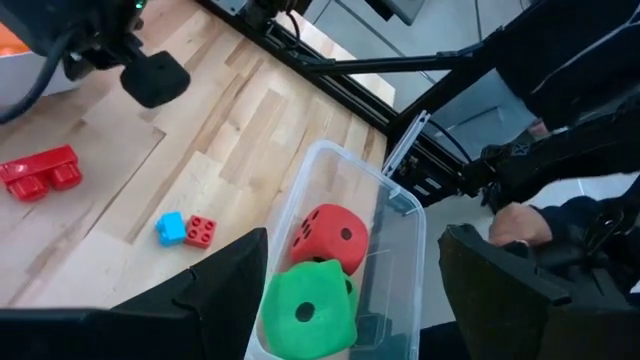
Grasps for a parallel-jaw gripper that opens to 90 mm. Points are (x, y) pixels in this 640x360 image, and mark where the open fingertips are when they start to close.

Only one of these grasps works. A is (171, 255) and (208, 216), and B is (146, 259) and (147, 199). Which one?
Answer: A

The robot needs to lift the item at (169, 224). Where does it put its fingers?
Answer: [[183, 253], [186, 209]]

